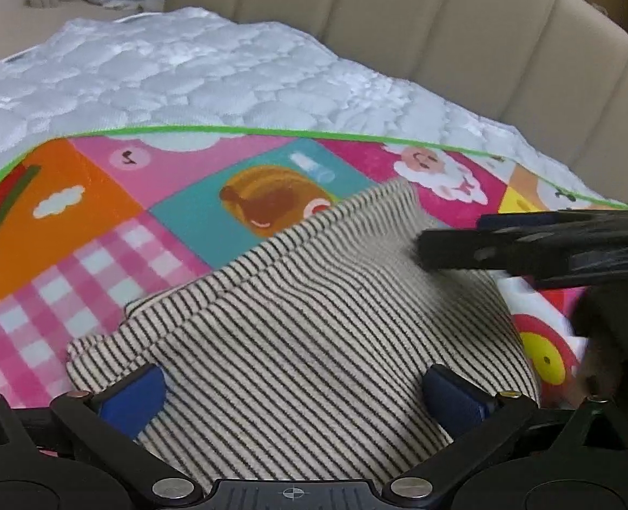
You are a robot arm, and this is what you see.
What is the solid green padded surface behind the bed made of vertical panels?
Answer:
The padded surface with vertical panels is beige, not green.
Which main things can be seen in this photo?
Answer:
Folded cloth, colourful mat, quilted bedding, padded headboard, gripper
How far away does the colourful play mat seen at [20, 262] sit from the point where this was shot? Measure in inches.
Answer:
7 in
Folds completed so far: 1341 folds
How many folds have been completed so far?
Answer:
So far, 1341 folds have been completed.
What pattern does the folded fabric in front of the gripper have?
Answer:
It has thin dark stripes on a pale background.
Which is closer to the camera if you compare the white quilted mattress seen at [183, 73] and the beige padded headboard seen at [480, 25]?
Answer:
the white quilted mattress
